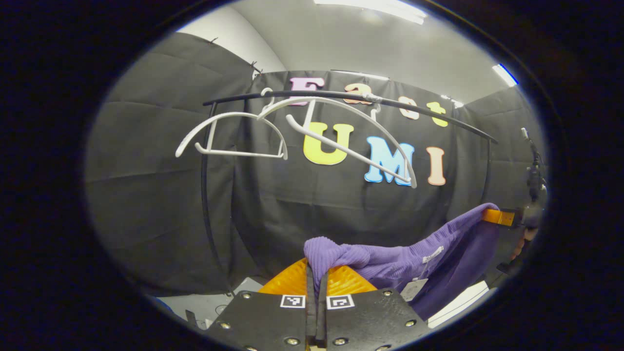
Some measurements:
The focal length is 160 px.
From the camera, how far is the black rail near <335, 94>? Don't use digits.
thirty-one centimetres
From the camera, how far is the spot at pixel <364, 226>? Don't use digits.
eighty-three centimetres
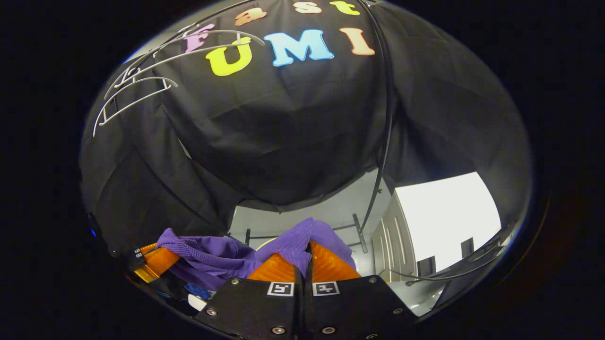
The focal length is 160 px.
From the camera, how far is the spot at pixel <370, 105>? Don't use digits.
eighty-one centimetres
From the camera, how far is the spot at pixel <367, 172>? Don't use digits.
one hundred three centimetres
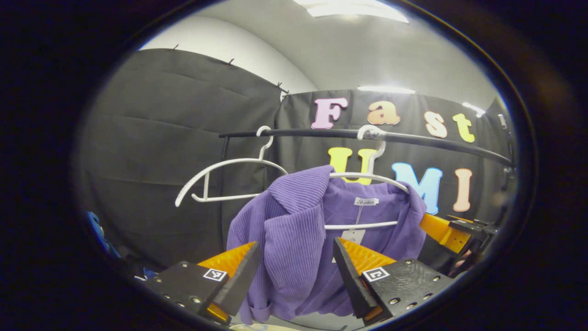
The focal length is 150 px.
From the camera, how far is the black rail near <413, 140>? Don't use digits.
twenty centimetres
From the camera, how far is the spot at pixel <232, 240>? Don't use digits.
twenty centimetres
